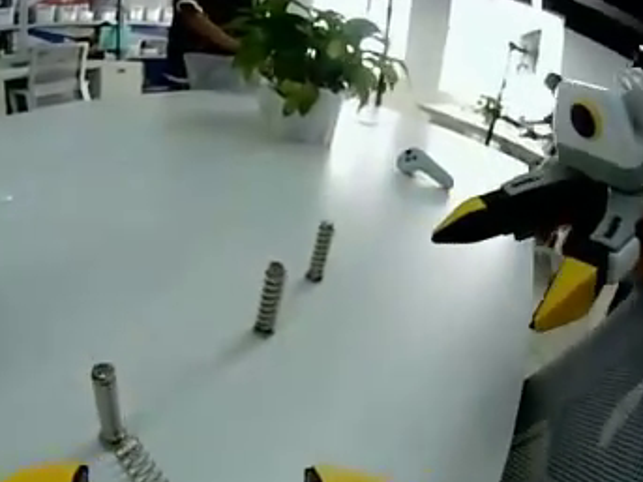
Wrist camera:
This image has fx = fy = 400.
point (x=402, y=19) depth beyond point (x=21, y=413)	4.35 meters
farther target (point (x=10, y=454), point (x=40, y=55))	Point (x=40, y=55)
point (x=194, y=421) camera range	0.20 meters
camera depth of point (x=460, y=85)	4.44 meters
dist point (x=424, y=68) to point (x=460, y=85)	0.49 meters
